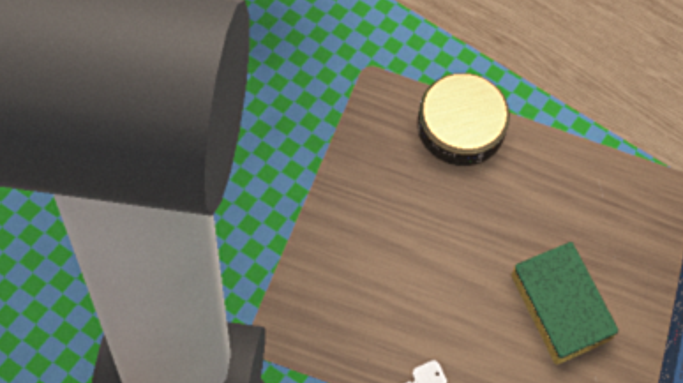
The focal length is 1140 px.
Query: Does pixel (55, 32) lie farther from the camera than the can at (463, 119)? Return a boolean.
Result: false
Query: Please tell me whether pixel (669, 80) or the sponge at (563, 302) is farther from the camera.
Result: pixel (669, 80)
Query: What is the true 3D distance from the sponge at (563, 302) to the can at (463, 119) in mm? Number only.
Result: 192
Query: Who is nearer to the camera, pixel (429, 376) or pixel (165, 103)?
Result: pixel (165, 103)
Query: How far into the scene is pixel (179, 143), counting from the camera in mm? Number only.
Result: 455
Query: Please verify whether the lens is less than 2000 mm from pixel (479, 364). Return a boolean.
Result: true
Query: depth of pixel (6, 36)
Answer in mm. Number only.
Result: 455
